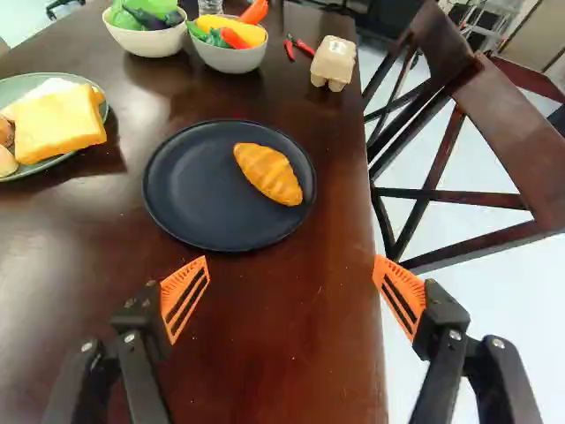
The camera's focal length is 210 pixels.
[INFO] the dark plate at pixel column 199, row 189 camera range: 0.32 metres
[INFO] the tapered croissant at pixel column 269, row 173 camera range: 0.31 metres
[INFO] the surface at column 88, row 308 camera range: 0.23 metres
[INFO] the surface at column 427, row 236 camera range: 1.26 metres
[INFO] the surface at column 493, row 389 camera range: 0.08 metres
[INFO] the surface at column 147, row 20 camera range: 0.39 metres
